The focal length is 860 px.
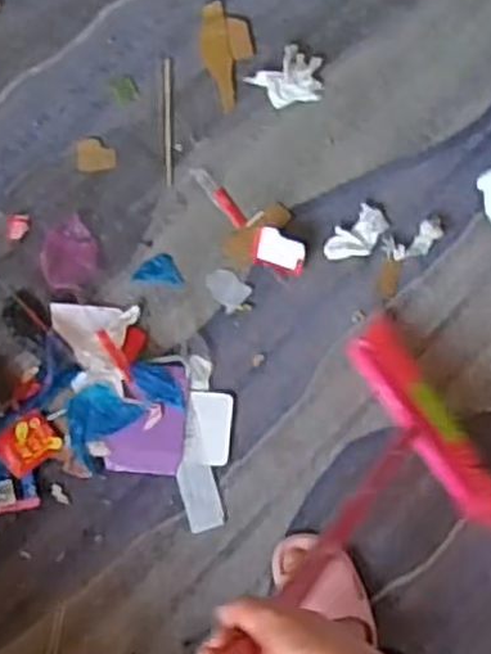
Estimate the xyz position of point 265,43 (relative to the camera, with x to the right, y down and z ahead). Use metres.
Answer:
(0.031, -0.416, 1.273)

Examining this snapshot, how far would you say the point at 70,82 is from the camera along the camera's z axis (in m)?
1.259

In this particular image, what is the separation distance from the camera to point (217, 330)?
1199 mm

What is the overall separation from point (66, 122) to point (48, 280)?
23.2cm

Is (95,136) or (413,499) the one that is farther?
(95,136)

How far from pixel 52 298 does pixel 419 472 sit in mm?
548

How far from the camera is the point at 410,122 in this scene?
1257 mm

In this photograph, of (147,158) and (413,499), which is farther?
(147,158)

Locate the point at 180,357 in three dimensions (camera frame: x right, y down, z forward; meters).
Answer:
(-0.087, 0.043, 1.185)

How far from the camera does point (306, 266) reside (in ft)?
3.966

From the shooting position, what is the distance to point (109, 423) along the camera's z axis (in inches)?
45.75

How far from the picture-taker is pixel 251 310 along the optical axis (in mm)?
1202

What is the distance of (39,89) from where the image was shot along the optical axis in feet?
4.104

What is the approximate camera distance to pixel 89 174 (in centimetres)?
124.2

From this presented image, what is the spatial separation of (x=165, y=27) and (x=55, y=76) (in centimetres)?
17.3

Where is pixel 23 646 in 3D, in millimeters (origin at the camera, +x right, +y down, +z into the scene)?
(-287, 418, 1139)

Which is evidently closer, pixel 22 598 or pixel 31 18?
pixel 22 598

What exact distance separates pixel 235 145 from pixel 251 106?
6.4 centimetres

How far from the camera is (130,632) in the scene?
3.763 ft

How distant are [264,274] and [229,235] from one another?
0.076 m

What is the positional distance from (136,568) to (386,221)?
0.593 m
